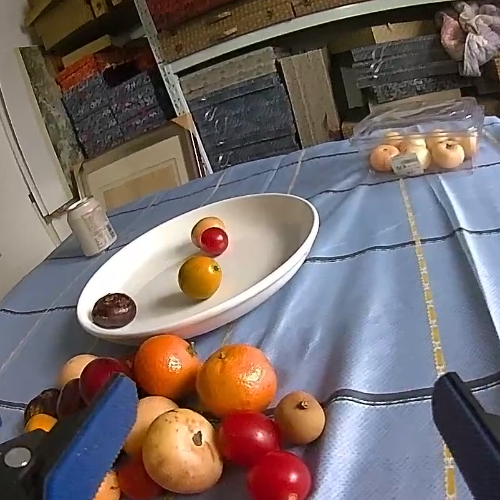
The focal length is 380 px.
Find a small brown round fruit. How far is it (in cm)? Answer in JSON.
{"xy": [301, 421], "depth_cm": 18.2}
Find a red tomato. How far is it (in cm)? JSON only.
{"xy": [280, 480], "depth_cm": 15.4}
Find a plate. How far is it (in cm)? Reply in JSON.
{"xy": [270, 230], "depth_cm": 41.8}
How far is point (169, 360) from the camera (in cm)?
23.2
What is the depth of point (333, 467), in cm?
17.0
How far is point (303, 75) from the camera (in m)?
1.282
